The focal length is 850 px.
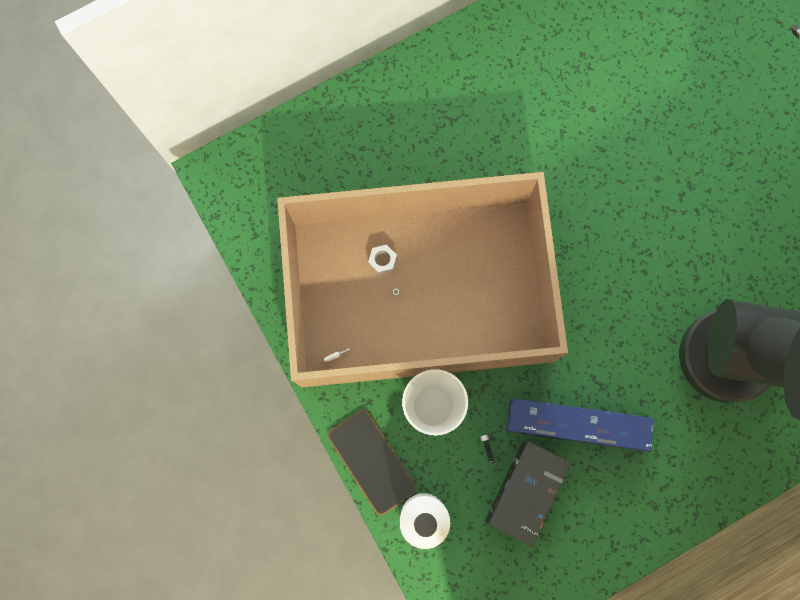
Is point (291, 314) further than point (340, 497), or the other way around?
point (340, 497)

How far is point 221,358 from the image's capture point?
6.225 feet

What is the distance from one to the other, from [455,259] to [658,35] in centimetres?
49.8

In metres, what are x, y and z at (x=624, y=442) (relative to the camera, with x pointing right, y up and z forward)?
(0.322, -0.204, 1.219)

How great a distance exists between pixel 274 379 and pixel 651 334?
35.48 inches

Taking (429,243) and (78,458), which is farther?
(78,458)

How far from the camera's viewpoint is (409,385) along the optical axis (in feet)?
3.861

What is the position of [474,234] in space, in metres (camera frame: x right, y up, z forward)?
(0.115, 0.101, 1.314)

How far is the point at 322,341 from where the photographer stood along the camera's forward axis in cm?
128.6

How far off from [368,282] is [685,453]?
53.6 cm

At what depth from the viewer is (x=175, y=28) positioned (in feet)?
3.569

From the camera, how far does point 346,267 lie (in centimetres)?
130.7

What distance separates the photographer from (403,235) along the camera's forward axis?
1315 millimetres

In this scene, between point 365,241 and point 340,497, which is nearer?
point 365,241

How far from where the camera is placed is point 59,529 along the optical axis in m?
1.834

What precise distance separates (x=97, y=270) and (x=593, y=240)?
3.834 feet

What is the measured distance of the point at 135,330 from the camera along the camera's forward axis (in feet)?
6.269
